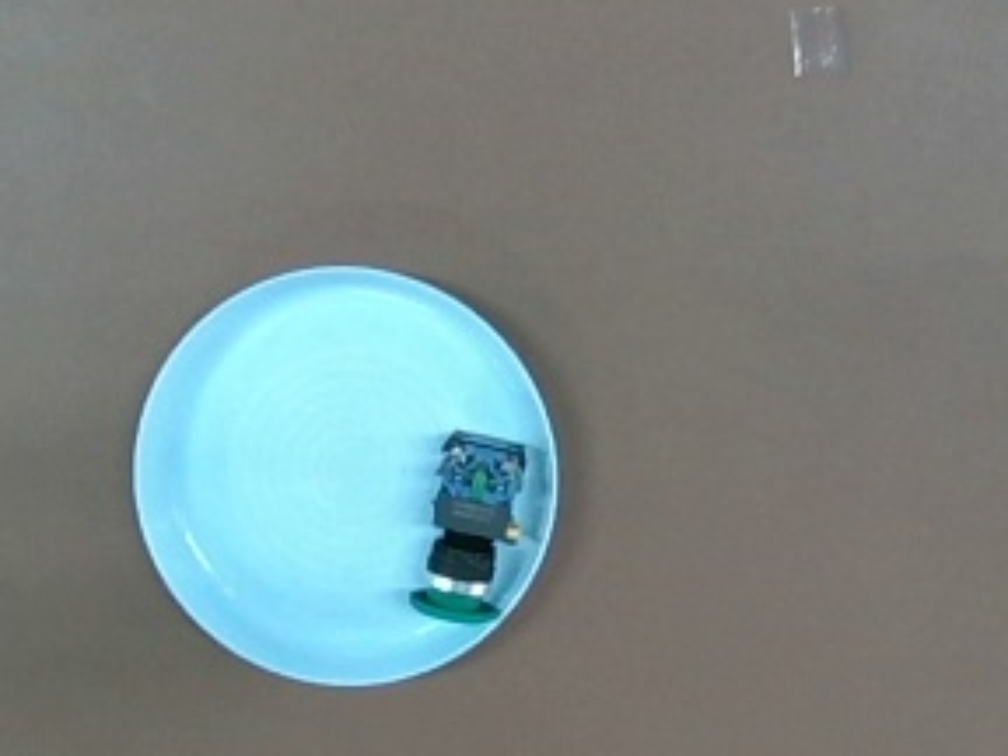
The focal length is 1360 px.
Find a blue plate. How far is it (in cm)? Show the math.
Pixel: (278, 488)
Edges: (134, 477), (558, 477)
Size in pixels = 558 - 134 = 424 px
Real size ~ 18.4 cm
Distance = focal length * real size / size in pixels = 1360 * 18.4 / 424 = 59.0 cm
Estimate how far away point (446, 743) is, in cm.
61.0
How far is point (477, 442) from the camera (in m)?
0.585
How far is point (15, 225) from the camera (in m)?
0.595
